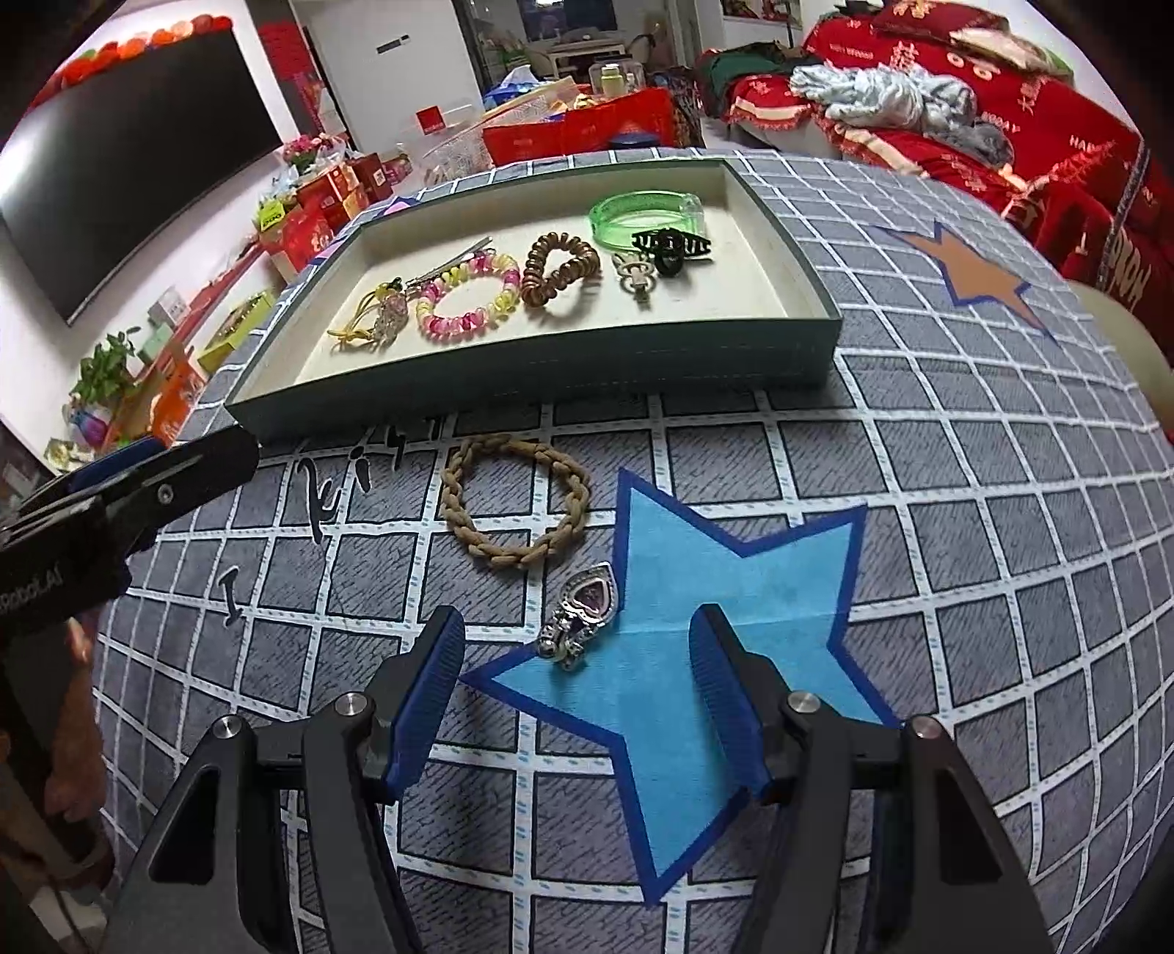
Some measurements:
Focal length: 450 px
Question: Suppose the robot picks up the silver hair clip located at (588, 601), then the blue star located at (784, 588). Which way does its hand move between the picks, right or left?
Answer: right

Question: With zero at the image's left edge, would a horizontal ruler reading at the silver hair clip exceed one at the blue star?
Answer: no

